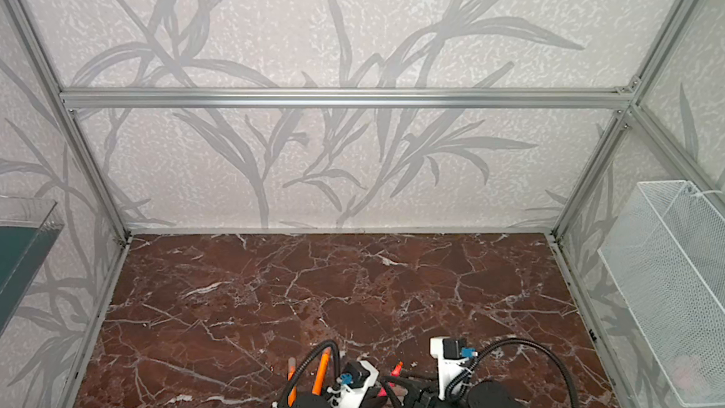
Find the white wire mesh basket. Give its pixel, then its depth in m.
(718, 321), 0.640 m
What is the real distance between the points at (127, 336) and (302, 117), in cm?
62.7
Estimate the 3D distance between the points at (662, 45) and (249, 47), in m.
0.790
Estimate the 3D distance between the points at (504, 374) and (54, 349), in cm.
96.1
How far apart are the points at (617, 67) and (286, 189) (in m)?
0.761
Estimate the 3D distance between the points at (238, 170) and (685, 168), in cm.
91.1
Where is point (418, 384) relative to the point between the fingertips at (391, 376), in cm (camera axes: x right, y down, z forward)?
2.9, -0.7, -8.3
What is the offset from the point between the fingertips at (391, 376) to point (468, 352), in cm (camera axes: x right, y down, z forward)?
9.9, -5.7, -9.8
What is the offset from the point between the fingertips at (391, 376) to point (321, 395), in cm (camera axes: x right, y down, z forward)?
-11.7, 0.1, -11.5
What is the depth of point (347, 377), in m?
0.666
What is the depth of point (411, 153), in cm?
110.5
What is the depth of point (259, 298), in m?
1.105
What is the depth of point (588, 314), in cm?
112.4
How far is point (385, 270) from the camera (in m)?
1.157
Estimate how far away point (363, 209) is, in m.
1.229
